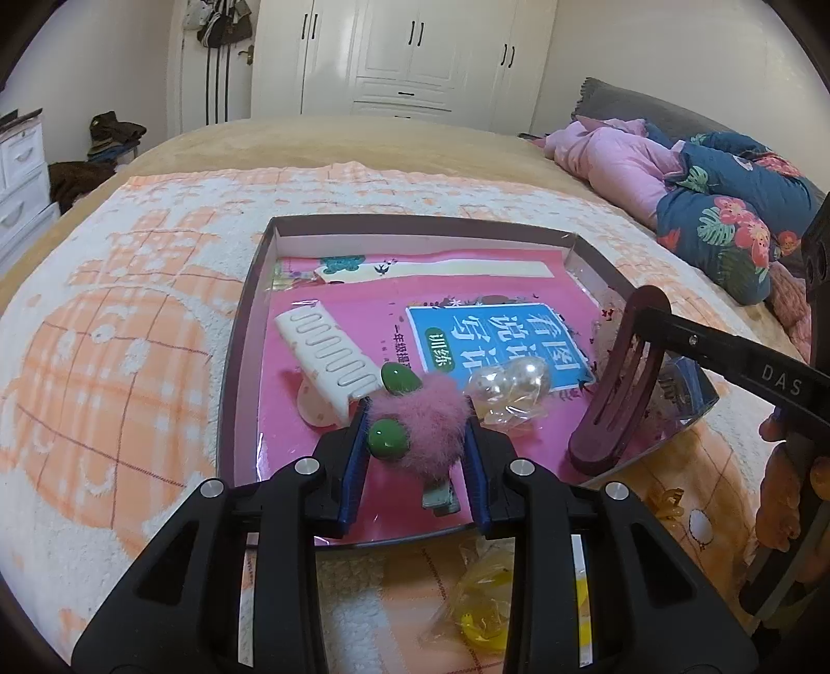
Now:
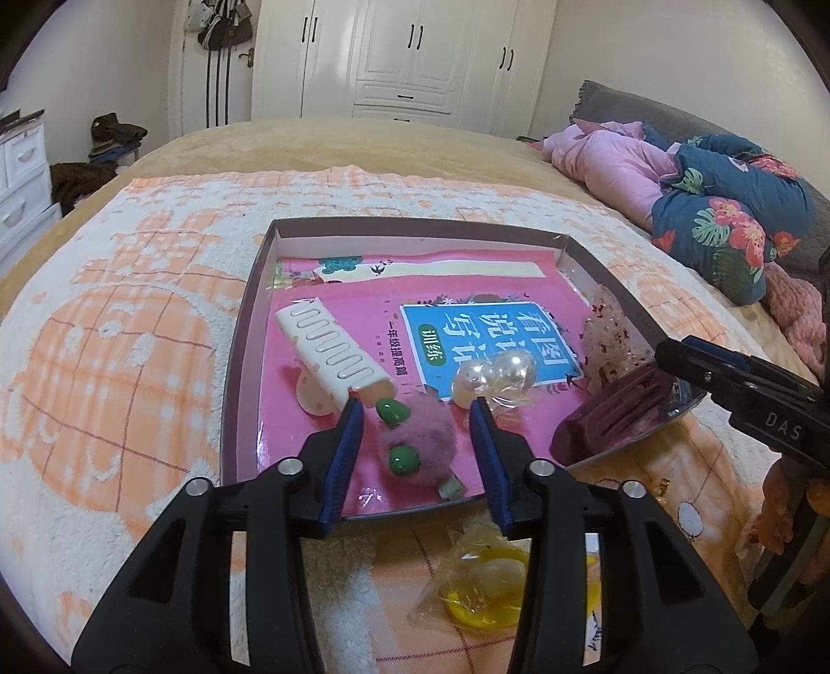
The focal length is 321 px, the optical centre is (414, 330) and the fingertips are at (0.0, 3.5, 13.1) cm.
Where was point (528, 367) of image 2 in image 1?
[543, 376]
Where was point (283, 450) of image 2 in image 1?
[287, 459]
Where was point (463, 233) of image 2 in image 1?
[469, 231]
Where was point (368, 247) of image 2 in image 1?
[371, 245]
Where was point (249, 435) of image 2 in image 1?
[247, 447]
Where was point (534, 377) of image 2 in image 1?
[548, 385]
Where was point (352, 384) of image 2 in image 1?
[353, 392]
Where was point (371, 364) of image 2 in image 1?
[373, 370]
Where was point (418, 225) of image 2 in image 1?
[423, 223]
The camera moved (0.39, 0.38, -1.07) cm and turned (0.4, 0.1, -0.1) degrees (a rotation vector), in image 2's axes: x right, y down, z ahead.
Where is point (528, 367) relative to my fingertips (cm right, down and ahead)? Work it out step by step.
Match in image 1: (543, 376)
Lens distortion: too large to triangulate
Depth by eye ≈ 15.9 cm
Right of the camera ≈ 6.0 cm
Down from the camera ≈ 2.0 cm
Offset = (right, down, depth) − fingertips = (6.0, 2.0, 15.9) − (0.0, 3.5, 13.1) = (6.0, -1.5, 2.8) cm
Would the fingertips close on that exact spot? no
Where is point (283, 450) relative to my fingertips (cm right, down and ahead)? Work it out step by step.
Match in image 1: (287, 459)
Lens distortion: too large to triangulate
Depth by eye ≈ 13.8 cm
Right of the camera ≈ -6.3 cm
Down from the camera ≈ 5.8 cm
Offset = (right, down, depth) − fingertips = (-6.3, 5.8, 13.8) − (0.0, 3.5, 13.1) = (-6.3, 2.3, 0.7) cm
Would the fingertips close on that exact spot? no
